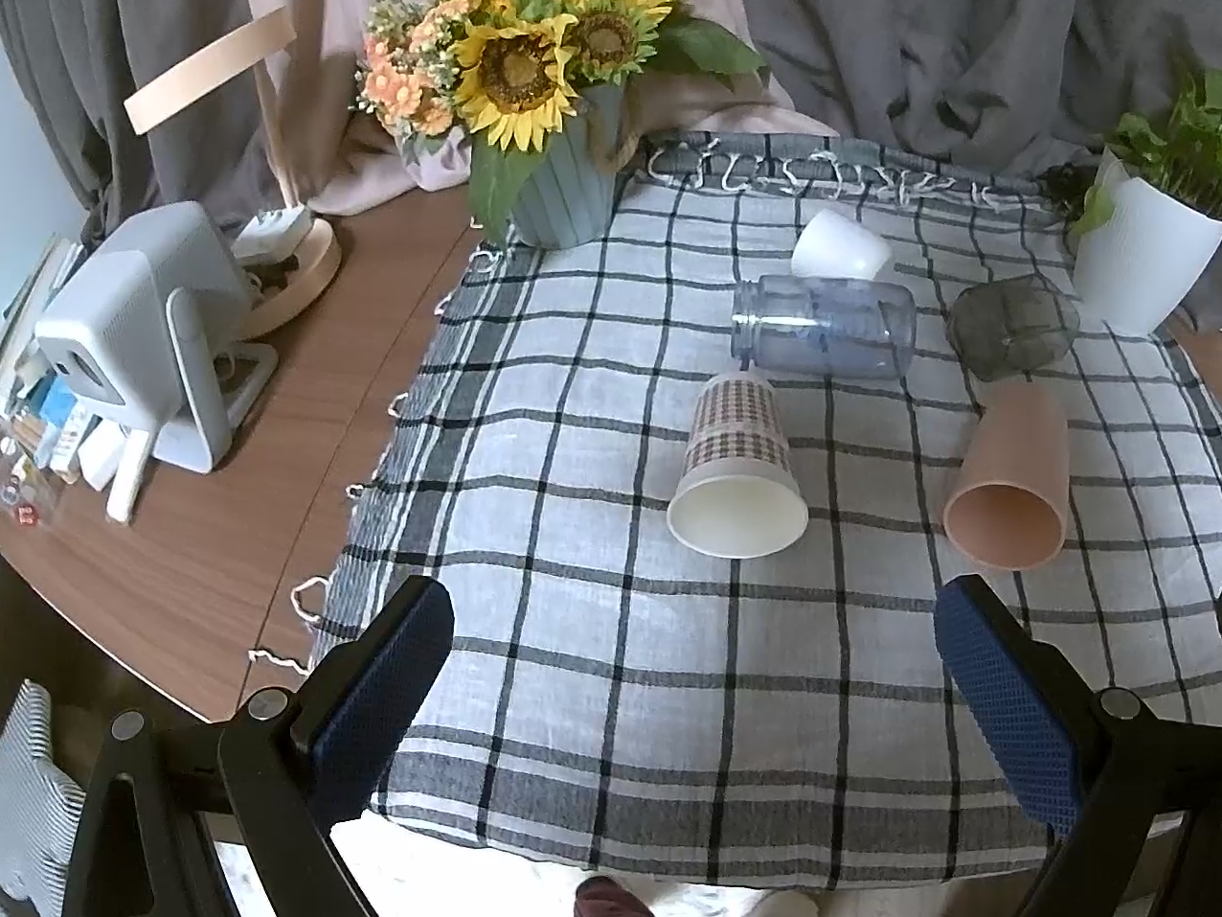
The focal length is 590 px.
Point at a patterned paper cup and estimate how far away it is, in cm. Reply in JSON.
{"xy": [739, 468], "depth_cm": 28.8}
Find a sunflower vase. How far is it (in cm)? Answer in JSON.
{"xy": [562, 185], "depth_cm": 46.2}
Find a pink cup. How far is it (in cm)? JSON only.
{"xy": [1012, 477], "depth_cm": 27.7}
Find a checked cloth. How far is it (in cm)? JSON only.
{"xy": [605, 683], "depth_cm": 28.2}
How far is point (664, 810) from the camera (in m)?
0.240
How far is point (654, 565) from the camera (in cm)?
32.6
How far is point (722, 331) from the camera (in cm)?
44.6
